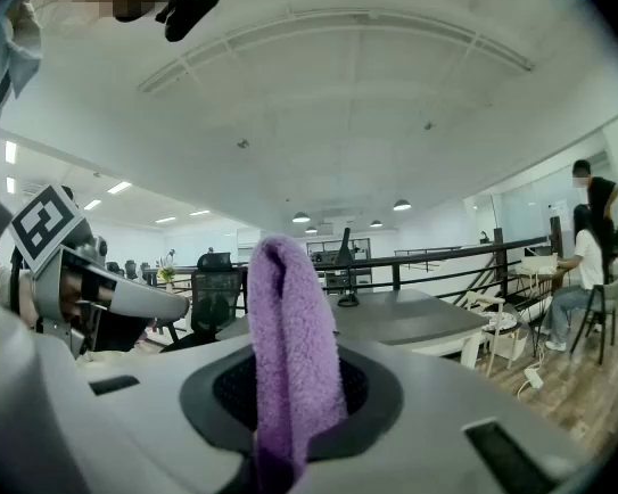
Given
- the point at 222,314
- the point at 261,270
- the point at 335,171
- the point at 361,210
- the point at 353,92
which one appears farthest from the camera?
the point at 361,210

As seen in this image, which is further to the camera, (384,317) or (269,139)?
(269,139)

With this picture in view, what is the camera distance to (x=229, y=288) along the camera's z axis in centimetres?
131.7

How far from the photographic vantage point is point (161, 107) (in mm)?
1463

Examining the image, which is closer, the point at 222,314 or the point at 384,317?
the point at 384,317

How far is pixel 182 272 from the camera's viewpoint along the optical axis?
1.406 metres

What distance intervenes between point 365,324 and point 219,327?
1.155 meters

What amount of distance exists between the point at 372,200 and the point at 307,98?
4.395 m

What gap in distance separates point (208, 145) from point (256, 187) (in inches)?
72.66

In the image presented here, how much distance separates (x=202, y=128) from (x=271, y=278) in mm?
3479

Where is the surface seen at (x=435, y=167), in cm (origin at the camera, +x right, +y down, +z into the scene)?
(330.7, -202.1, 370.5)

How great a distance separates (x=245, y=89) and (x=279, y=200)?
3524 mm

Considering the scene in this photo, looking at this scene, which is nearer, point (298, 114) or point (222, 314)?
point (222, 314)

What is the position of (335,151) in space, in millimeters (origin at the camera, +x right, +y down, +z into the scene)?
(616, -2146, 3579)

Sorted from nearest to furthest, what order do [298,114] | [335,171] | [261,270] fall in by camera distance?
[261,270], [298,114], [335,171]

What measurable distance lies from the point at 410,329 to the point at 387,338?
132 mm

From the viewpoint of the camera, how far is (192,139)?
2.198 metres

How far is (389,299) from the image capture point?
1.092m

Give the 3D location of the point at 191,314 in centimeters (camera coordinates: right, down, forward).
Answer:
(-101.4, 60.1, 125.0)

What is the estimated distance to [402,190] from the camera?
5.176m

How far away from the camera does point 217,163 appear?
2.931 meters

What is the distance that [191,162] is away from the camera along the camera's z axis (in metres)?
2.418

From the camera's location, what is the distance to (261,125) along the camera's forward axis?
8.536 feet
